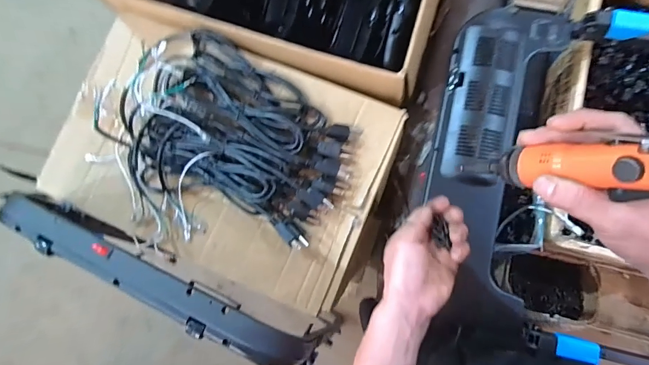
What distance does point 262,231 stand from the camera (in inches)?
24.16

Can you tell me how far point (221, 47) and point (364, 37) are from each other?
242mm

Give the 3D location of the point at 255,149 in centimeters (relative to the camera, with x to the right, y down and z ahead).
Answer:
(-10.7, -5.1, 60.4)

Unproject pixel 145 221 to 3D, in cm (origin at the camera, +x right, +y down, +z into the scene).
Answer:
(-28.8, 6.3, 63.5)

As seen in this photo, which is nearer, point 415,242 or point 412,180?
point 415,242

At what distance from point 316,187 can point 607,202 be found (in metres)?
0.366

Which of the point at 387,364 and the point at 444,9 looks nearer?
the point at 387,364

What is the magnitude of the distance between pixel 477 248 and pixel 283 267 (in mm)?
300

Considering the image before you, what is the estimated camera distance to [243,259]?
61.0 centimetres

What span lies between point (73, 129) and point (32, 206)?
17.9 cm

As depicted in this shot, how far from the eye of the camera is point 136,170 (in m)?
0.617

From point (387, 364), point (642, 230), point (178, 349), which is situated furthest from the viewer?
point (178, 349)

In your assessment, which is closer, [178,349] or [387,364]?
[387,364]

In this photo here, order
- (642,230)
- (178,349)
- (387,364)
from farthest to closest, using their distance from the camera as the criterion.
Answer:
1. (178,349)
2. (387,364)
3. (642,230)

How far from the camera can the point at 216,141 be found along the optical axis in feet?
1.991

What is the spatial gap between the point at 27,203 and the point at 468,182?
2.029ft

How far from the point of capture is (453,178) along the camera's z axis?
22.42 inches

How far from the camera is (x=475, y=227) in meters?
0.569

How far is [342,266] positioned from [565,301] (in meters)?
0.470

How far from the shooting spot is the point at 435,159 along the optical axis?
574 mm

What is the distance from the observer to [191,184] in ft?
2.070

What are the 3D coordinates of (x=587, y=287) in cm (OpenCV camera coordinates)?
(50.7, 20.1, 70.0)

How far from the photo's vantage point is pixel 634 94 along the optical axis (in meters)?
0.673
